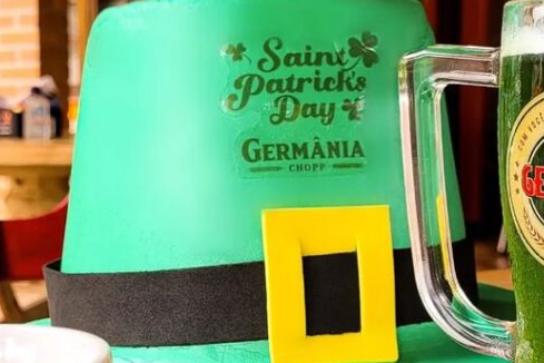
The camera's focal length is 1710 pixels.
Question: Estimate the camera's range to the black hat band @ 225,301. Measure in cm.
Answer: It's roughly 65.4 cm from the lens.

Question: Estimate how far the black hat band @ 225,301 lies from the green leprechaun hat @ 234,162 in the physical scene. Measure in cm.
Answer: Close to 5.3 cm.

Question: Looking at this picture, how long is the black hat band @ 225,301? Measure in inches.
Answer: 6.4 in.

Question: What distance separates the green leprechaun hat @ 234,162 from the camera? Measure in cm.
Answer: Close to 64.4 cm.

